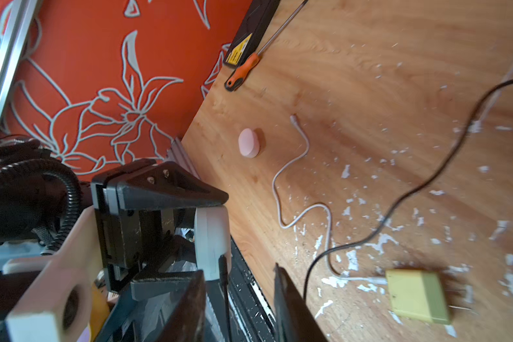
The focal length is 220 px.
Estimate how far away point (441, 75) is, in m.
0.272
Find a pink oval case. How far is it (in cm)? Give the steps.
Pixel: (249, 142)
Endpoints: (246, 128), (252, 158)
Apparent size = √((252 − 246)² + (158 − 128)²) = 31 px
Physical size ≈ 6.2 cm
Depth = focal length × physical size ÷ apparent size = 220 × 6.2 ÷ 31 = 44.0 cm
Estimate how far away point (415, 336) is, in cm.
22.8
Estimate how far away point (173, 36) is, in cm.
60.3
